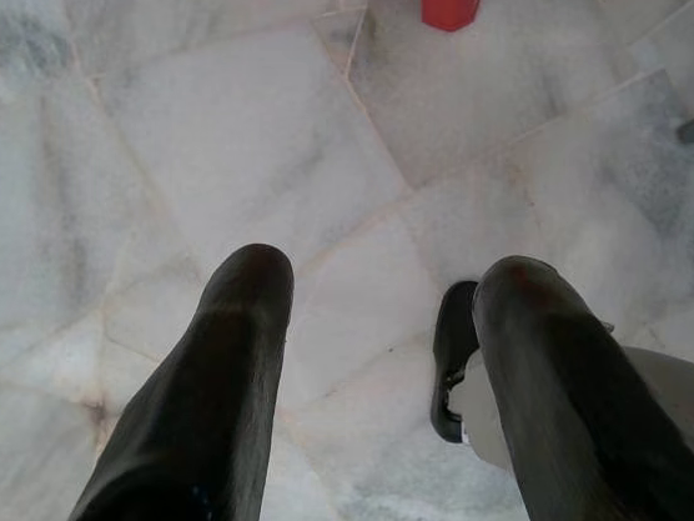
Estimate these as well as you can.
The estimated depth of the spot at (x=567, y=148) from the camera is 62.3 cm.
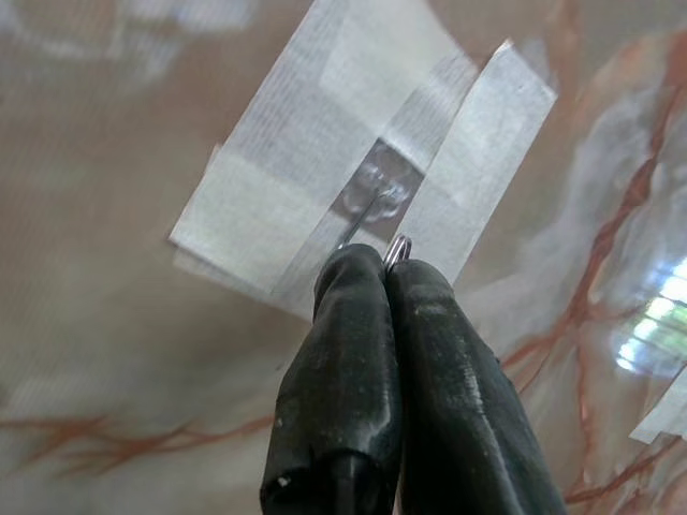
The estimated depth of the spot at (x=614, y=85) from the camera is 16.1 cm.
